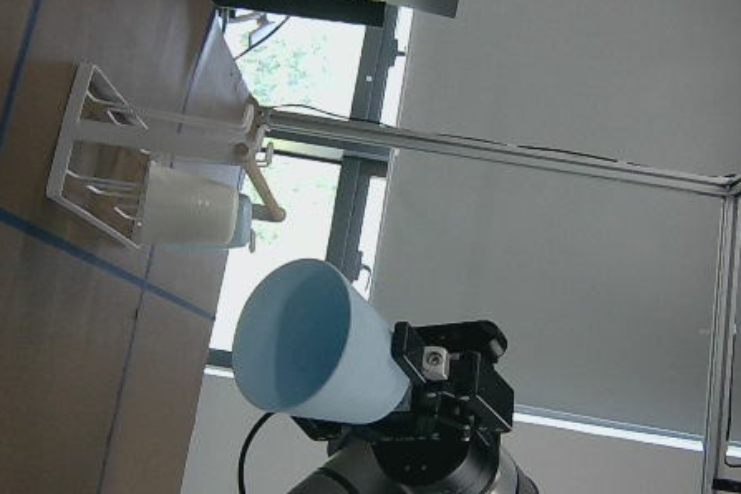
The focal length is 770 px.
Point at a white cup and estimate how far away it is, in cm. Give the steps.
Position in the image: (188, 209)
Opposite edges: (142, 202), (236, 216)
Apparent size = √((236 - 142)² + (216 - 202)²) = 95 px
Real size ≈ 8.5 cm
Depth = focal length × real size / apparent size = 770 × 8.5 / 95 = 68.9 cm
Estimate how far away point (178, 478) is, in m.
1.299
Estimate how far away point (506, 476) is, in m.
0.600
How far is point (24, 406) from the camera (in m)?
0.721
